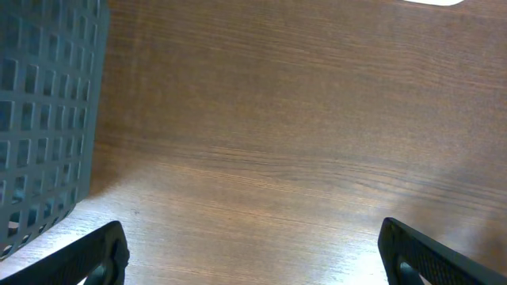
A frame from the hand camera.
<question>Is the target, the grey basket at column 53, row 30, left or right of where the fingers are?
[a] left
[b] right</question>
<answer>[a]</answer>
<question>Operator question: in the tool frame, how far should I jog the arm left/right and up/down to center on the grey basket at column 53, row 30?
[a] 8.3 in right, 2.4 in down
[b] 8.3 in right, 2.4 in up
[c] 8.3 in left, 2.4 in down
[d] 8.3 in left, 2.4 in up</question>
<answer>[d]</answer>
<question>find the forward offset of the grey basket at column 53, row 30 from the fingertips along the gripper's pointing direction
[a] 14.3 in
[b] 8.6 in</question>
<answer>[b]</answer>
